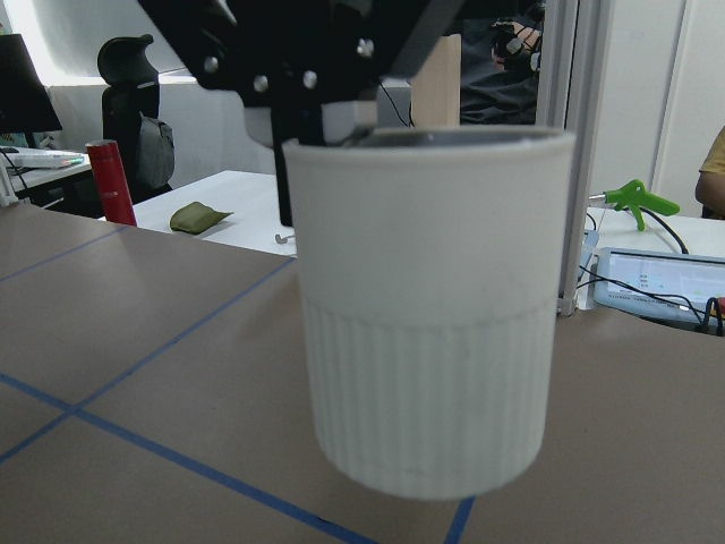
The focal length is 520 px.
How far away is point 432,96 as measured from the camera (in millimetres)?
1248

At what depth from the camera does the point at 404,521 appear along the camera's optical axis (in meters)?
0.399

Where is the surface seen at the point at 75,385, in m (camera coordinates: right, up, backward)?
(-0.318, -0.128, -0.577)

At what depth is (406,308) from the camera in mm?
150

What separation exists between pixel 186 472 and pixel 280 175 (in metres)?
0.364

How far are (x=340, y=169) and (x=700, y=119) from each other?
8.059 ft

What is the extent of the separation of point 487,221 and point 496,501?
1.122 ft

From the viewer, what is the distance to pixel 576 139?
0.549 metres

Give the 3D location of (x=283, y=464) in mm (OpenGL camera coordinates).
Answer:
(-70, -170, -459)

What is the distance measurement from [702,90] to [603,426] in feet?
6.946

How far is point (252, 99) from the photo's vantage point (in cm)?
18.2

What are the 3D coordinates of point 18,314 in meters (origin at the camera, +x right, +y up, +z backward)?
(-0.483, -0.062, -0.730)

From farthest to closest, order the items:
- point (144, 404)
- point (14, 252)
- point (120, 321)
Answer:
point (14, 252), point (120, 321), point (144, 404)

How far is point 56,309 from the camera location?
29.05 inches

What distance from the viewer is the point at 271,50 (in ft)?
0.557

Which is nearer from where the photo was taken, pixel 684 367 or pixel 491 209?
pixel 491 209

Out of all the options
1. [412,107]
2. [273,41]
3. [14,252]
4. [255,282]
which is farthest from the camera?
[412,107]

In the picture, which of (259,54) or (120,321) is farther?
(120,321)

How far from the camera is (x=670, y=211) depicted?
1077 millimetres

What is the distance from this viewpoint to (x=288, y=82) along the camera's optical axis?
0.173 m

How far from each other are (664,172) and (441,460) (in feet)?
8.094

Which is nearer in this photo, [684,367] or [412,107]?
[684,367]
